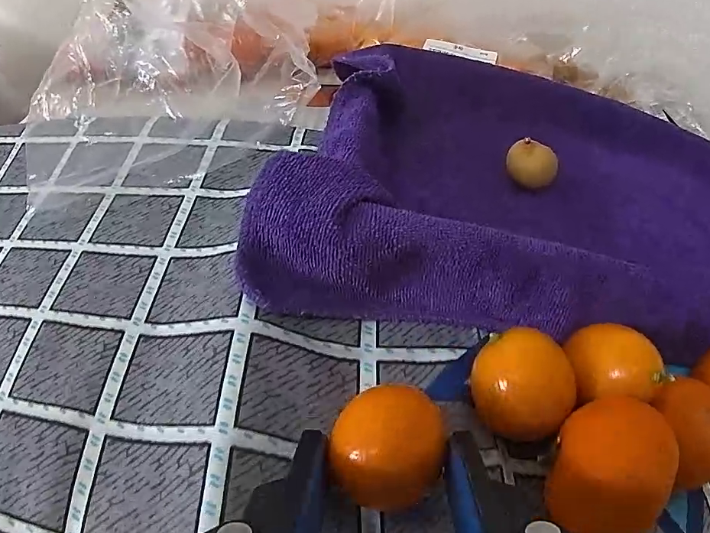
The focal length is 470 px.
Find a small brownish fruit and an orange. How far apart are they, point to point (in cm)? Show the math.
Small brownish fruit: pixel (532, 164), depth ≈ 21.9 cm
Orange: pixel (388, 446), depth ≈ 10.6 cm
Offset across the image ≈ 13.1 cm
Depth offset = 21.9 − 10.6 = 11.3 cm
Total distance = √(offset across the image² + depth offset²) = √(13.1² + 11.3²) = 17.3 cm
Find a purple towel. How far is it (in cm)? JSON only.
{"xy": [547, 246], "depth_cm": 14.9}
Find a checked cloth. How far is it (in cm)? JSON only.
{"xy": [35, 346], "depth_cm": 13.3}
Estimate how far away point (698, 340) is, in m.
0.162
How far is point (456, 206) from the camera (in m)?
0.210
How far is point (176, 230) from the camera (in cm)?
18.1
